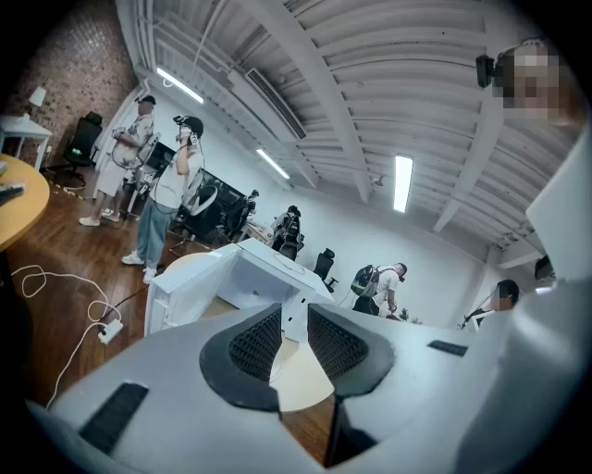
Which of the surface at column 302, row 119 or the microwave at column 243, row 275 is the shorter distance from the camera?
Should be the microwave at column 243, row 275.
